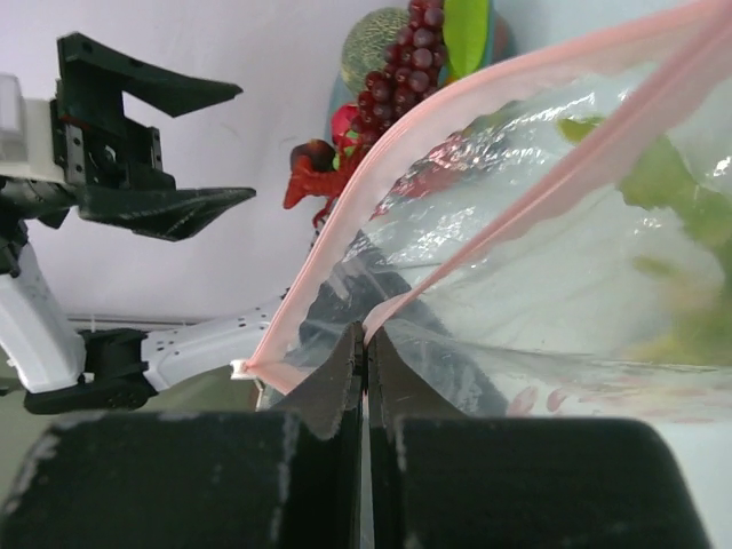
Along the optical axis, what's the offset from the point at (x=313, y=479) to the point at (x=316, y=114)?
Answer: About 74.4 centimetres.
Is it the case that the point at (x=127, y=77) lies farther from the camera than the point at (x=215, y=227)?
Answer: No.
Does the point at (x=30, y=259) or the point at (x=307, y=176) sit farther from the camera?
Answer: The point at (x=307, y=176).
If I'm looking through this camera, how far away is the point at (x=49, y=18)?
Answer: About 58.2 centimetres.
Measure how far the point at (x=215, y=227) and the point at (x=127, y=77) are from each other.
Answer: About 50.5 centimetres.
